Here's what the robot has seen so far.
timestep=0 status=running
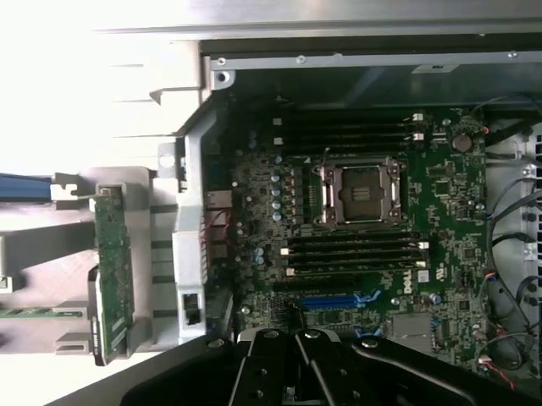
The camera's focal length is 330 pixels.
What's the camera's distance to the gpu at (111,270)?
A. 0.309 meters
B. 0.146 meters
A
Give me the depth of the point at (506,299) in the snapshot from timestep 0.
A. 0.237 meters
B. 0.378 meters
B
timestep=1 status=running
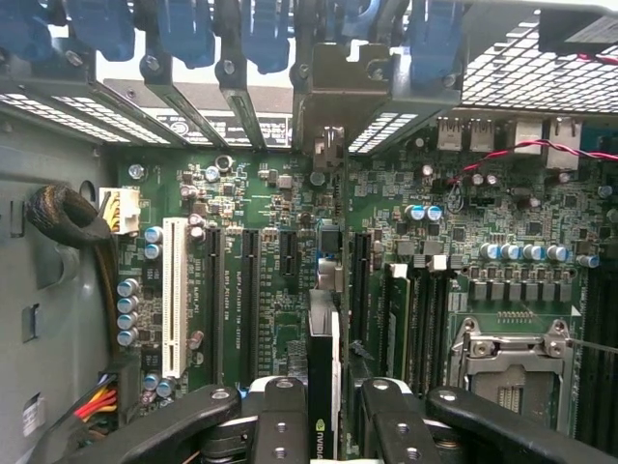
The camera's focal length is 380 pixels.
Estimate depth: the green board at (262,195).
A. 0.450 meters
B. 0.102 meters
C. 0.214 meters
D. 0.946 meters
C
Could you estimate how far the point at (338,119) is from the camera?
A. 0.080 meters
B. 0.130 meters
B
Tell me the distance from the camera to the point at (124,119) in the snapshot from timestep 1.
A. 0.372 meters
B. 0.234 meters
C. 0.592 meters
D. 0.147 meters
D
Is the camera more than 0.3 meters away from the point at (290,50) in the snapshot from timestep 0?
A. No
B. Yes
A
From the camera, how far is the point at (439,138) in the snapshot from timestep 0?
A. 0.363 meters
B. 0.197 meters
A
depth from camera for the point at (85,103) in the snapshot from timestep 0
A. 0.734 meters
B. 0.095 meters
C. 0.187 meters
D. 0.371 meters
D
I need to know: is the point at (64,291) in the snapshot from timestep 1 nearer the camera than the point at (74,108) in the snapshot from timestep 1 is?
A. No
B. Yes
A
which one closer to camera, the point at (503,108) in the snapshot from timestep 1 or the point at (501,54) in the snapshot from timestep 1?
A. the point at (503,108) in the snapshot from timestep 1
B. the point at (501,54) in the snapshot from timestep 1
B
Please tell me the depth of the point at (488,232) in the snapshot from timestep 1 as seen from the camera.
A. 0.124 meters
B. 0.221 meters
B
